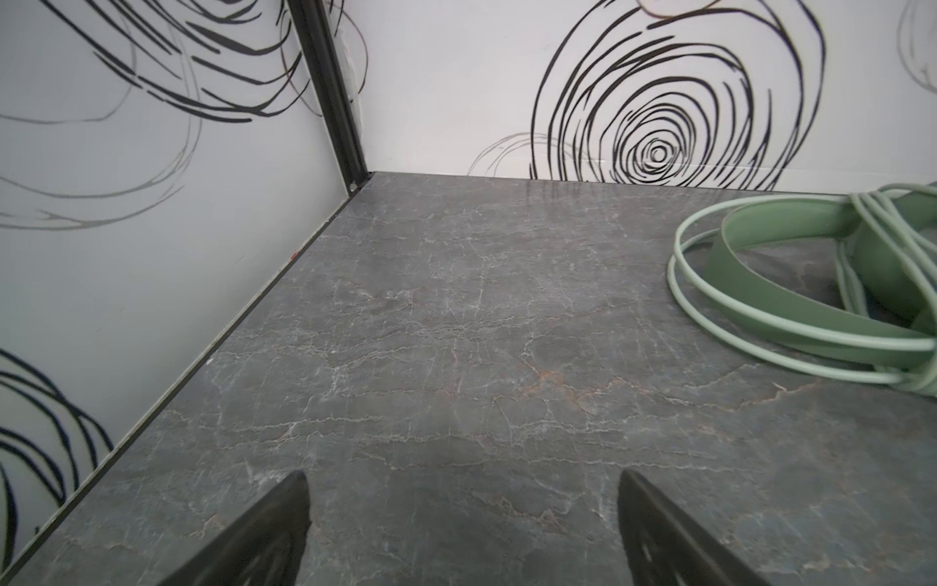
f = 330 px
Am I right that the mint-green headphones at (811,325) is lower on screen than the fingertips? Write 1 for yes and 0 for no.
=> 0.
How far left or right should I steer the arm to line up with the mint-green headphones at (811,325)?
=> Right: 21.5 centimeters.
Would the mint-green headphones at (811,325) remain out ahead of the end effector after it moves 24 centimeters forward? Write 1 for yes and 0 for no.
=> 0
